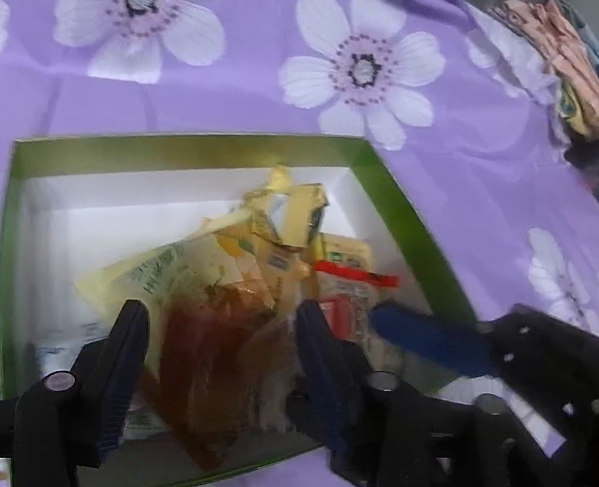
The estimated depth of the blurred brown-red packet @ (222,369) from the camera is 14.9 cm.
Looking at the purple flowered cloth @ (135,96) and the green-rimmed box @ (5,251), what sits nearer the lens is the green-rimmed box.
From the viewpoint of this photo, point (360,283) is 26.2 cm away.
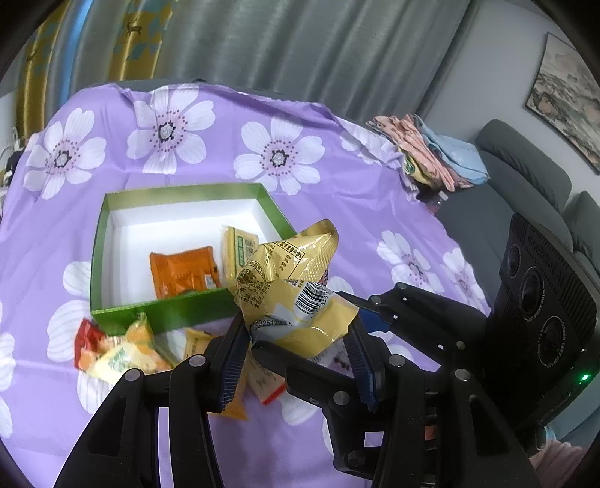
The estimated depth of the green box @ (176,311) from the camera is 20.6 cm.
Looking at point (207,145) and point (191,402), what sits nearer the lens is point (191,402).
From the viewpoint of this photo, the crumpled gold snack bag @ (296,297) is 10.4 cm away.
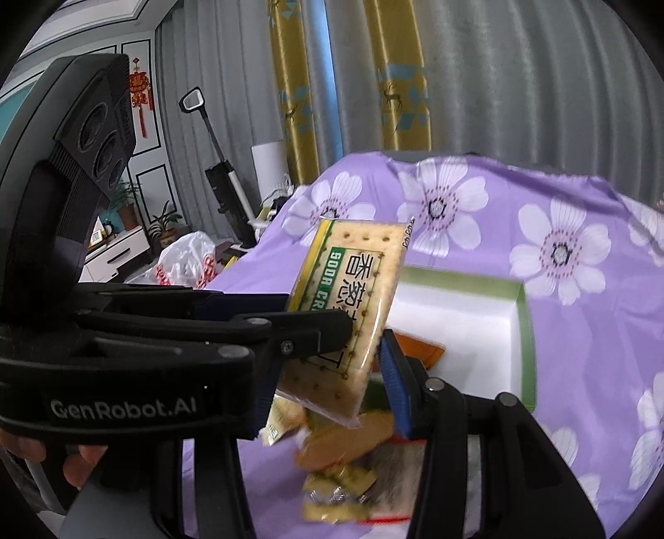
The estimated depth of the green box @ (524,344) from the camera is 21.5 cm.
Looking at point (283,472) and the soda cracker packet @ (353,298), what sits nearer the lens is the soda cracker packet @ (353,298).
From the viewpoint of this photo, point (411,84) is 74.4 cm away.
